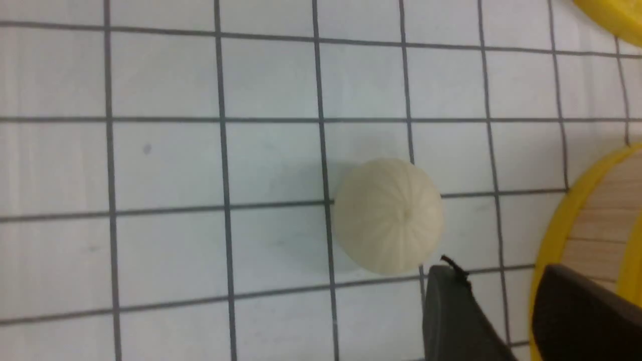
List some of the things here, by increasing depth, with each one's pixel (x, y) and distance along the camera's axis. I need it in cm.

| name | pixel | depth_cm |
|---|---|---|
| white round object | [388, 215] | 19.9 |
| yellow round container | [595, 231] | 23.0 |

